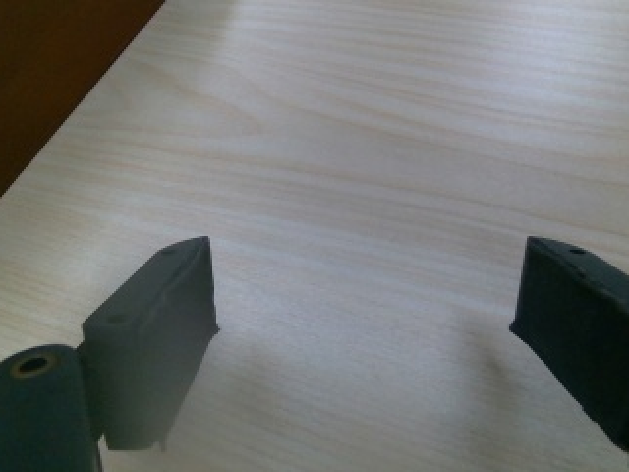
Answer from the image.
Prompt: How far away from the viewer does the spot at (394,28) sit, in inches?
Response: 7.1 in

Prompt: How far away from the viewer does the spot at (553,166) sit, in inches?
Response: 5.6 in

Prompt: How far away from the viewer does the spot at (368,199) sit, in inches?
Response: 5.5 in

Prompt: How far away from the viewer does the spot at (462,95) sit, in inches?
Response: 6.3 in

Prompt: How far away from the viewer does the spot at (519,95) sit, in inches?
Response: 6.2 in

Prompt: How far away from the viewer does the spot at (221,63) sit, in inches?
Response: 7.0 in

